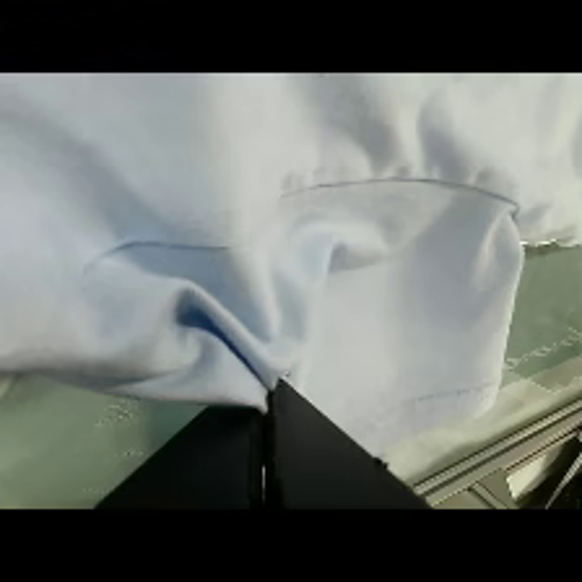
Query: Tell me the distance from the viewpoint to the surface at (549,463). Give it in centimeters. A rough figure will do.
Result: 50 centimeters
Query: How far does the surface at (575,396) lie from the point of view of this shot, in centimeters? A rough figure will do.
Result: 44 centimeters
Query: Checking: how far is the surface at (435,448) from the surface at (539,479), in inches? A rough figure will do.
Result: 9 inches
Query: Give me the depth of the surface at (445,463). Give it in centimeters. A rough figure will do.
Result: 36 centimeters
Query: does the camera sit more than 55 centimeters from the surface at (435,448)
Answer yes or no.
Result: no
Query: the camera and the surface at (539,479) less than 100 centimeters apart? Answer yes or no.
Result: yes
